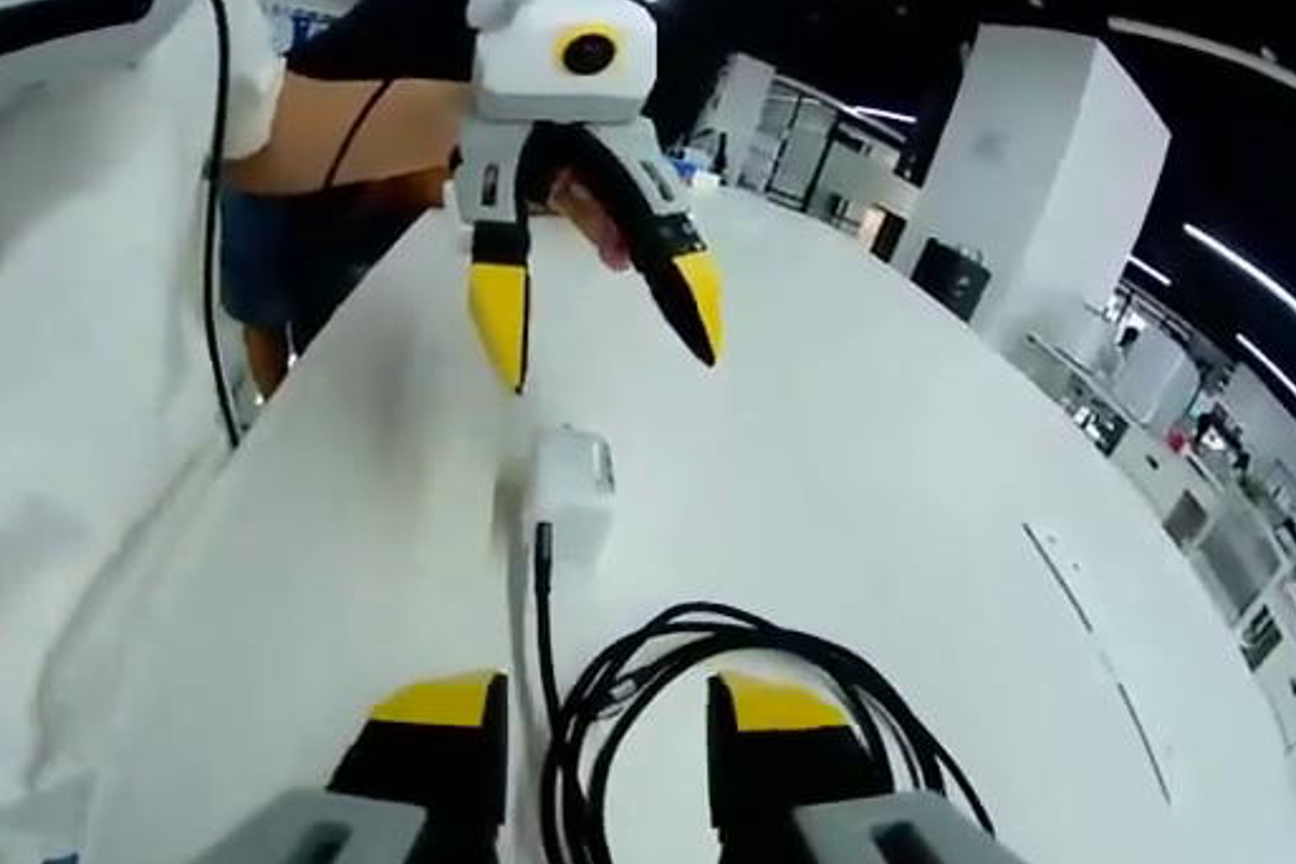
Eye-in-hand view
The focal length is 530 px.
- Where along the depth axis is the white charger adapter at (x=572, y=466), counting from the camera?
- 8.7 inches
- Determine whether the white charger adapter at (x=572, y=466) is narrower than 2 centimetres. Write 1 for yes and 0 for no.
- 0
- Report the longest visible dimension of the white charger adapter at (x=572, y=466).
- 2.3 inches
